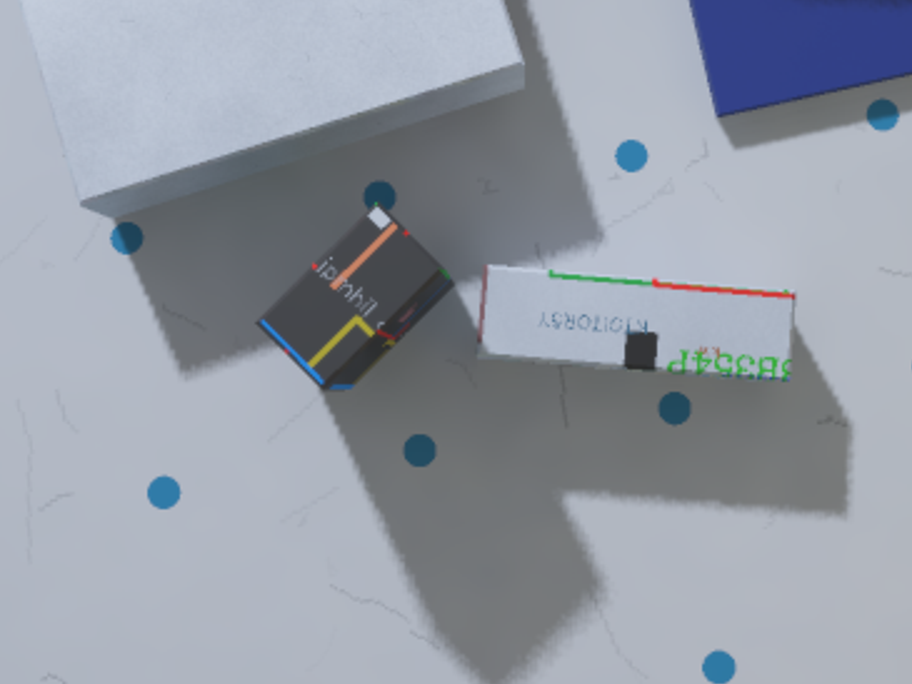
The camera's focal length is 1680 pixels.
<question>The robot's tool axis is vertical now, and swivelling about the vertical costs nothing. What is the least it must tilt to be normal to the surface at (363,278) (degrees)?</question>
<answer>~0 deg.</answer>
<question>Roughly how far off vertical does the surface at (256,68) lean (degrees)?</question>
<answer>~90 deg.</answer>
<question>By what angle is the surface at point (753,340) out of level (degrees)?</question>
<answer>~0 deg.</answer>
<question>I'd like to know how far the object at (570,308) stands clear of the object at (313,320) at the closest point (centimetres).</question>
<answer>~0.6 centimeters.</answer>
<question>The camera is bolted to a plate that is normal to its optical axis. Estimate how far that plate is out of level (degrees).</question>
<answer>~3 deg.</answer>
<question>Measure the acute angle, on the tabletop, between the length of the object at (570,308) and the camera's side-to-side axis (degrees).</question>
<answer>~5 deg.</answer>
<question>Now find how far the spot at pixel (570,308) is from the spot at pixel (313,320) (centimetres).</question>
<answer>~5.5 centimeters.</answer>
